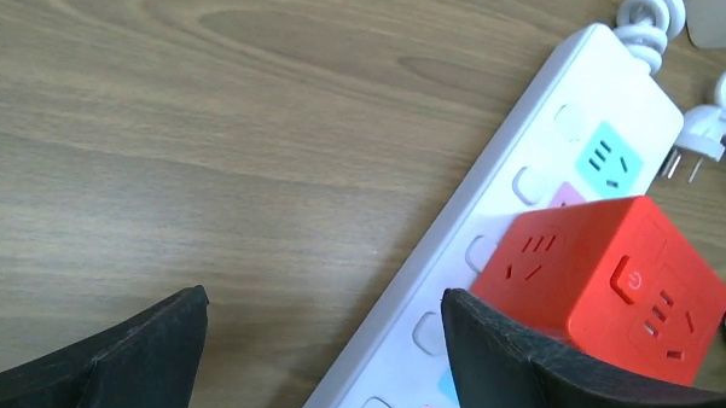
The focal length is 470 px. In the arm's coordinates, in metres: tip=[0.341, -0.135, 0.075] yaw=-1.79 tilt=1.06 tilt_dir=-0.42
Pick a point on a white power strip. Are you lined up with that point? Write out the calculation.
White power strip: at (593, 129)
Spot straight below the gripper: (285, 300)
Offset right in the picture: about 0.144 m
Offset up in the picture: about 0.082 m
Picture right, in the arm's axes = (cos(yaw), sin(yaw)) = (cos(-1.79), sin(-1.79)) = (-0.217, -0.976)
Picture up, in the arm's axes = (-sin(yaw), cos(yaw)) = (0.976, -0.217)
Move = offset right * picture right + offset up * picture up = 0.144 * (-0.217, -0.976) + 0.082 * (0.976, -0.217) = (0.049, -0.158) m
New position = tip + move = (0.341, -0.135) + (0.049, -0.158) = (0.390, -0.293) m
Distance to move = sqrt(0.049^2 + (-0.158)^2) = 0.165 m
Lined up (within 0.02 m)? 0.165 >= 0.02, so no
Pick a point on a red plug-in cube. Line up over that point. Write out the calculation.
Red plug-in cube: at (600, 275)
Spot straight below the gripper: (285, 300)
Offset right in the picture: about 0.082 m
Offset up in the picture: about 0.006 m
Picture right, in the arm's axes = (cos(yaw), sin(yaw)) = (cos(-1.79), sin(-1.79)) = (-0.217, -0.976)
Picture up, in the arm's axes = (-sin(yaw), cos(yaw)) = (0.976, -0.217)
Move = offset right * picture right + offset up * picture up = 0.082 * (-0.217, -0.976) + 0.006 * (0.976, -0.217) = (-0.012, -0.081) m
New position = tip + move = (0.341, -0.135) + (-0.012, -0.081) = (0.329, -0.216) m
Distance to move = sqrt((-0.012)^2 + (-0.081)^2) = 0.082 m
Already lined up (within 0.02 m)? 0.082 >= 0.02, so no
